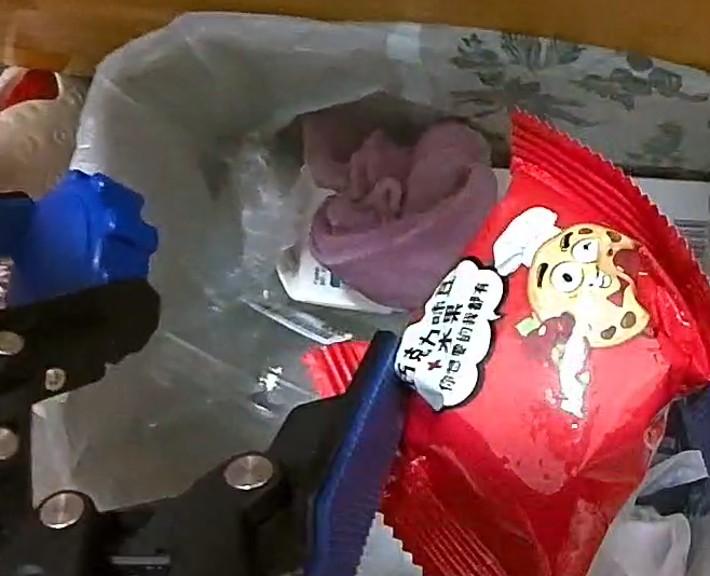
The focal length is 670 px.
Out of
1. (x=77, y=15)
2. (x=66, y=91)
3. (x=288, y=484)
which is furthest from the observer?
(x=66, y=91)

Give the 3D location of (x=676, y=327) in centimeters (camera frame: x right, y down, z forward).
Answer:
(4.9, 0.7, 9.5)

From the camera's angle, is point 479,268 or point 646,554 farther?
point 646,554

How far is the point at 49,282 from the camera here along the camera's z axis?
0.522 feet

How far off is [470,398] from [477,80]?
136mm

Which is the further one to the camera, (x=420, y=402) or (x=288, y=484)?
(x=420, y=402)

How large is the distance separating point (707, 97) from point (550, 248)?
11.2 centimetres

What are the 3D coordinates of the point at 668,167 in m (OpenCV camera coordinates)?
(0.131, -0.049, 0.255)

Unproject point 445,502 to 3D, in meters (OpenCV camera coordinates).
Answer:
(0.013, 0.036, 0.106)

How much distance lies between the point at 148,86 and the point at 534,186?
7.17 inches

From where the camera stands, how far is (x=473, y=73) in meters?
0.201

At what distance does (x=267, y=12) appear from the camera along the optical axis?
216 millimetres

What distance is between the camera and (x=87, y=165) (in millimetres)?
235

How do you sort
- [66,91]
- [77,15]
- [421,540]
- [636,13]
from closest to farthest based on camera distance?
[421,540] < [636,13] < [77,15] < [66,91]

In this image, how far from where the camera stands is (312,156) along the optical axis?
27.3cm

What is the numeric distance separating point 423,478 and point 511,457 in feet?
0.057

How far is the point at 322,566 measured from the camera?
76 mm

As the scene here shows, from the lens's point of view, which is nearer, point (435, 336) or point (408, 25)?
point (435, 336)

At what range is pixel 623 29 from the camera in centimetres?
16.3

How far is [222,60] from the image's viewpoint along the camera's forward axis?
23.7 cm

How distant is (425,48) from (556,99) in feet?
0.164

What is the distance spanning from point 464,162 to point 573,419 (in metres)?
0.162

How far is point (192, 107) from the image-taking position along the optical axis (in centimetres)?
26.9
